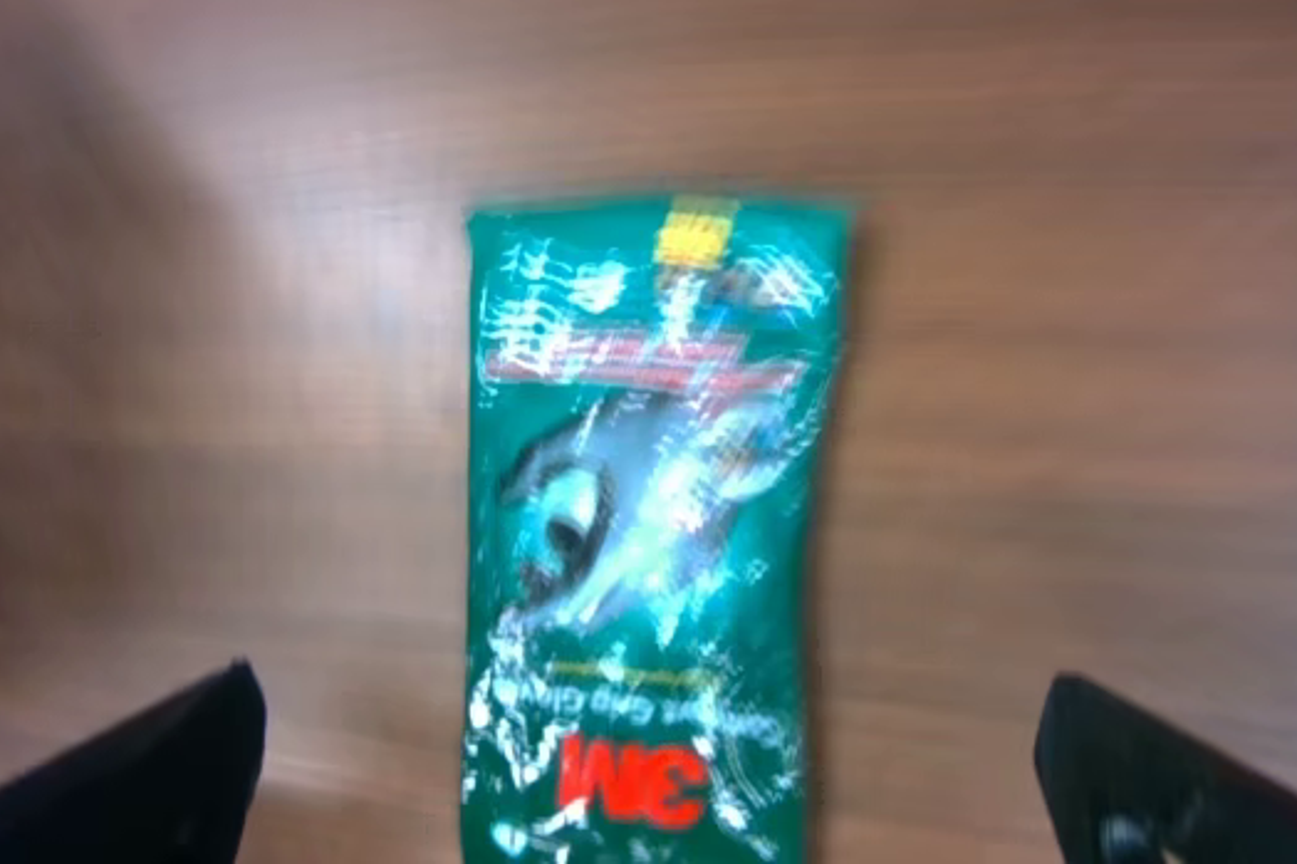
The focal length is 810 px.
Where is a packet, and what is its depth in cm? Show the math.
Position in the image: (657, 518)
Edges: (469, 526), (808, 531)
Size in pixels = √((808 − 469)² + (531 − 526)²) = 339 px
Actual size ≈ 13.0 cm
Distance = focal length × actual size / size in pixels = 810 × 13.0 / 339 = 31.1 cm
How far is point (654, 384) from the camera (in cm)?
28.4
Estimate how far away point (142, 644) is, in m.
0.369
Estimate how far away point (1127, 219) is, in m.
0.263
